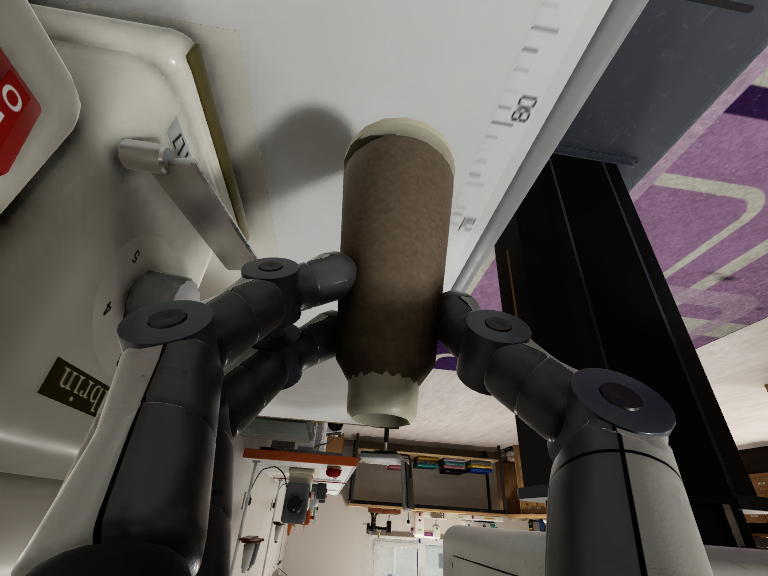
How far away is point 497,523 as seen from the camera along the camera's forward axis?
16.886 feet

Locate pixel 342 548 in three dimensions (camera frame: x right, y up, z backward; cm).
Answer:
(-54.7, -343.3, -474.8)

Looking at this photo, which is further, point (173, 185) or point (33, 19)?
point (173, 185)

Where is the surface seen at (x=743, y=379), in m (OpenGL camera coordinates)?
(2.535, -0.645, -2.540)

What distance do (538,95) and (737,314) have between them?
92.18 inches

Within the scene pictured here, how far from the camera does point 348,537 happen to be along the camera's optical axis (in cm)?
481.9

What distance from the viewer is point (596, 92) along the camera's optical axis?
26.98 inches

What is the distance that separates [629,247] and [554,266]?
0.166m

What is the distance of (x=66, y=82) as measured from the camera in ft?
0.399

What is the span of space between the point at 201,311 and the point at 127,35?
175 millimetres

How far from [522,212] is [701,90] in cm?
38.6

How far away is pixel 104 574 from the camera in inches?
1.35

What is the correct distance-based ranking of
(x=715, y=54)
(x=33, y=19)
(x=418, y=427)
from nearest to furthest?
1. (x=33, y=19)
2. (x=715, y=54)
3. (x=418, y=427)

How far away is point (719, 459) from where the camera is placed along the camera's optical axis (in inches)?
18.38

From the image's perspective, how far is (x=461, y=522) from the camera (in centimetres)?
483.5

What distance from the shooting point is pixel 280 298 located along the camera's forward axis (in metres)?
0.097

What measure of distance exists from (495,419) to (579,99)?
4143 mm

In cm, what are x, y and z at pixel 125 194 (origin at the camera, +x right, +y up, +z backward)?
(-11.0, 4.0, -15.4)

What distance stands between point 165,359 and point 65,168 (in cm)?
11.9

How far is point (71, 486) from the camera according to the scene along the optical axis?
4.4 centimetres

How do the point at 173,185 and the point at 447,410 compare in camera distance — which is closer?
the point at 173,185

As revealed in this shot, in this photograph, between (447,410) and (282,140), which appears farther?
(447,410)

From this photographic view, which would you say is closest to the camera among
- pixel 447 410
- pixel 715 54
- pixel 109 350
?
pixel 109 350
